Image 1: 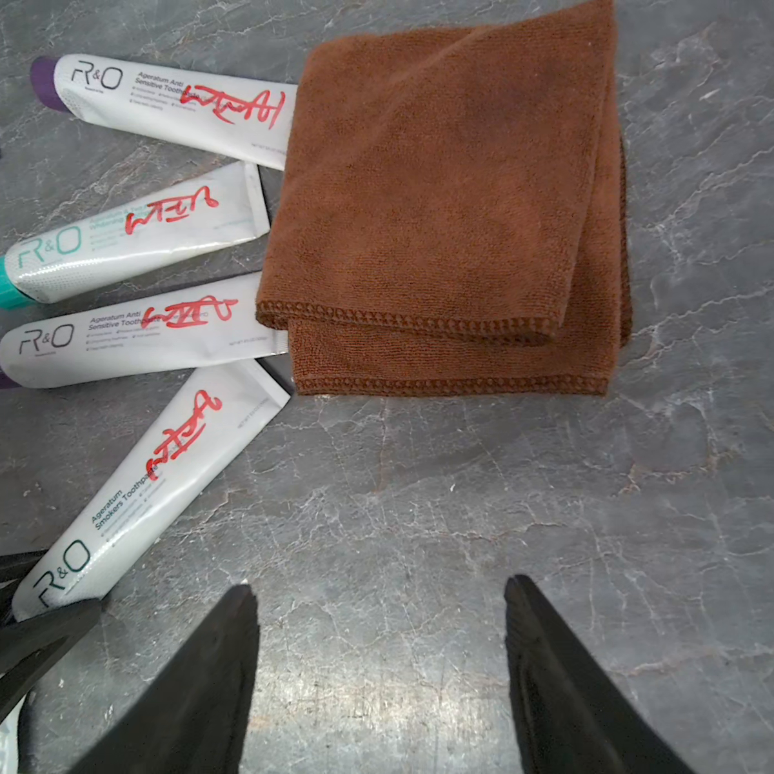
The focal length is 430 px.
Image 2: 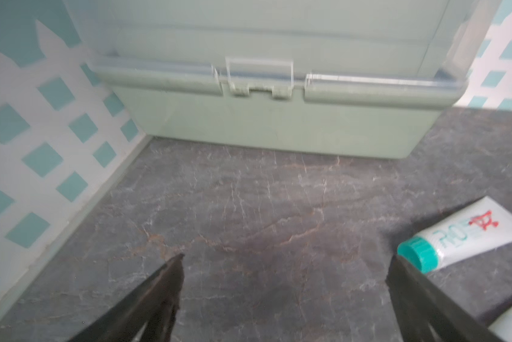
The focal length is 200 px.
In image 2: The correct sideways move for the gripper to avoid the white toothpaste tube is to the left.
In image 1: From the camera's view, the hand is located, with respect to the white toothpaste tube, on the right.
